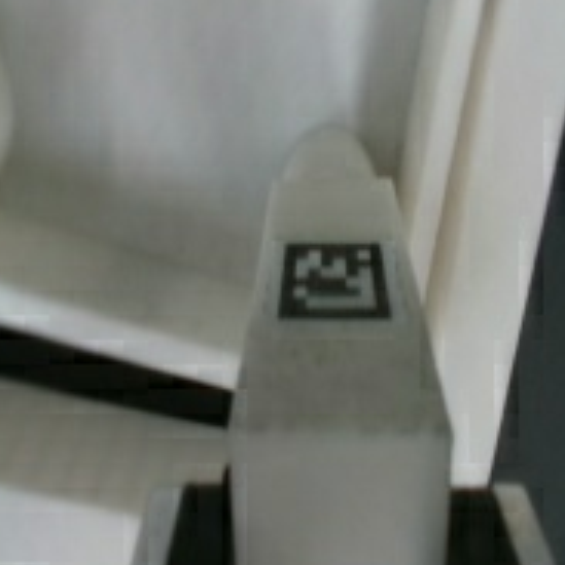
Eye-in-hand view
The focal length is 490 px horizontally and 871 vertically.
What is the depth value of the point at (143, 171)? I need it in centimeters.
About 15.0 centimeters.

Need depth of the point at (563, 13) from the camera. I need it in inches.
About 4.3 inches.

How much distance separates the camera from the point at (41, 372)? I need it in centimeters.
About 17.3 centimeters.

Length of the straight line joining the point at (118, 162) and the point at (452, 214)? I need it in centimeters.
About 9.7 centimeters.

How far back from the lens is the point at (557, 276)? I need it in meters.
About 0.156 meters.

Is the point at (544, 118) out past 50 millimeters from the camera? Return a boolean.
True

